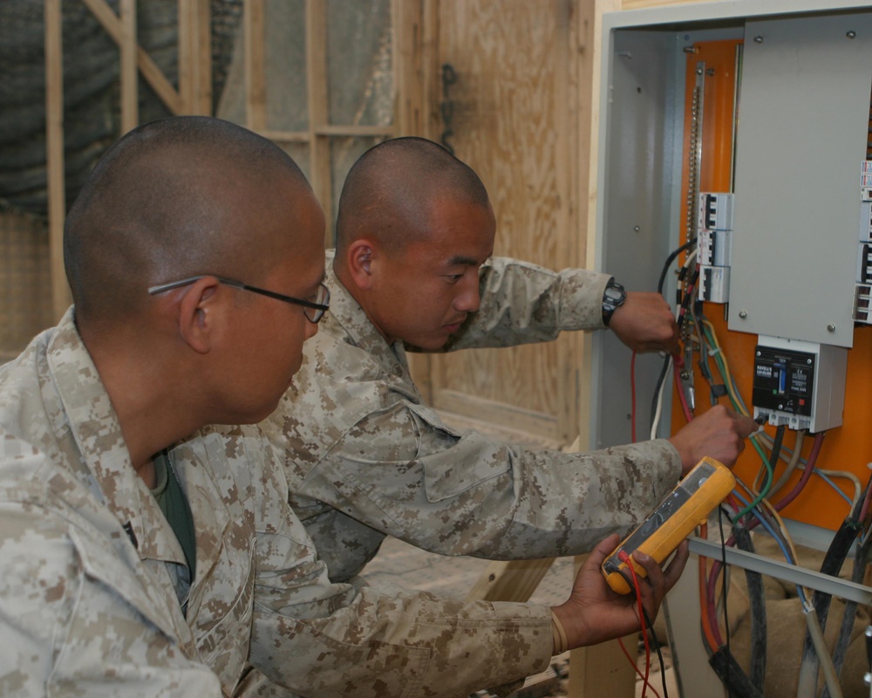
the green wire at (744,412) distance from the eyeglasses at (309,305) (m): 0.59
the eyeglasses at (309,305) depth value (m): 1.08
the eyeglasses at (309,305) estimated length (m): 0.14
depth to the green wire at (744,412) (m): 1.48
